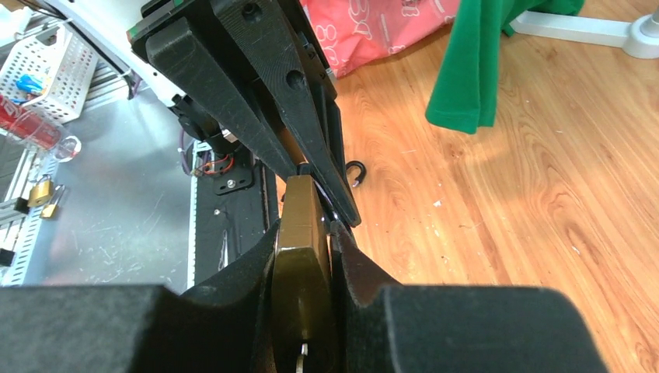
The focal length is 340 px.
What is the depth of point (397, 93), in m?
0.553
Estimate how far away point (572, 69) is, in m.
0.483
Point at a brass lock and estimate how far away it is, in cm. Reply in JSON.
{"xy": [42, 189], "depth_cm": 66.4}
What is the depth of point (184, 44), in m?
0.128
